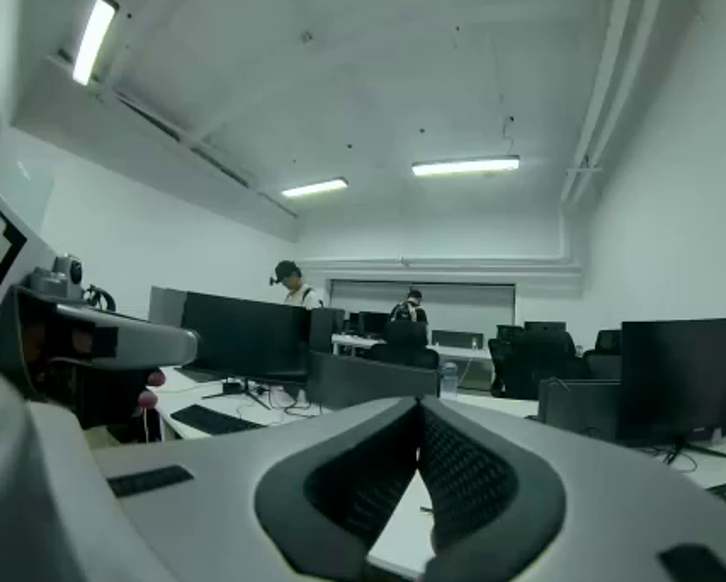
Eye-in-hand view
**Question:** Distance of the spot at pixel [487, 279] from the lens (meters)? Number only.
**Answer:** 3.65

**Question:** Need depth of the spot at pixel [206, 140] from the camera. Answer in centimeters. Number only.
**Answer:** 356

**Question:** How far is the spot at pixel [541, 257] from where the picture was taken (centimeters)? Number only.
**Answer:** 269

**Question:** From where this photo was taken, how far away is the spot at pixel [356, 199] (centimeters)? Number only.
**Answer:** 484

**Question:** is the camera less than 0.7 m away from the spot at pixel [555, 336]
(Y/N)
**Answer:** N

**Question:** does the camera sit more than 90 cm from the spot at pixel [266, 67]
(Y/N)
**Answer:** Y

